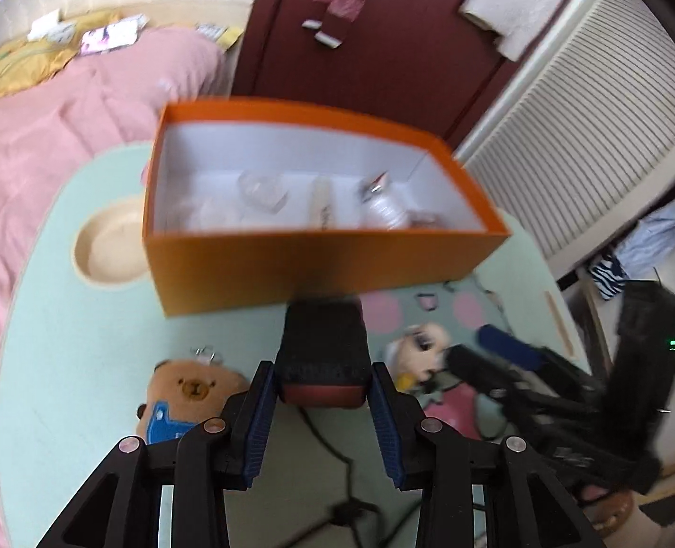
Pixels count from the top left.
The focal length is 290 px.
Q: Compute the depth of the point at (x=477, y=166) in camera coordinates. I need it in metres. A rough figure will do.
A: 0.90 m, roughly.
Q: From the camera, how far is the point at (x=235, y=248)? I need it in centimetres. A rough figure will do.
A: 11 cm.
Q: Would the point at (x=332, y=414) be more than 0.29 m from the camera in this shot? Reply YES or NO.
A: NO.
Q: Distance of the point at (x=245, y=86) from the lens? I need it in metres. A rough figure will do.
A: I'd estimate 0.74 m.
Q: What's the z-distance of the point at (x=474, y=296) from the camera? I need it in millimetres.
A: Roughly 247 mm from the viewpoint.
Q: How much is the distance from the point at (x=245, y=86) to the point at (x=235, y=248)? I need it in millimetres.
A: My estimate is 890 mm.
